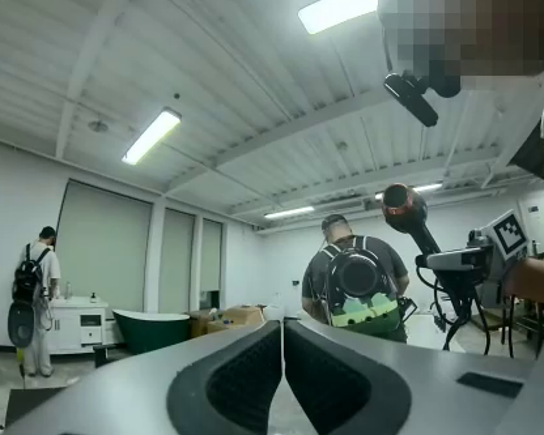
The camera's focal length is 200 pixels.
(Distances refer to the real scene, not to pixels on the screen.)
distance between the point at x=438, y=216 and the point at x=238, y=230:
4.31 m
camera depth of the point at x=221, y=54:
1.40 m
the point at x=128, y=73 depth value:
1.45 m
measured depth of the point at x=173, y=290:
3.20 m
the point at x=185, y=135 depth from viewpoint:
2.36 m
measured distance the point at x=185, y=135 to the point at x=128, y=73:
1.00 m
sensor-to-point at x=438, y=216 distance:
3.18 m
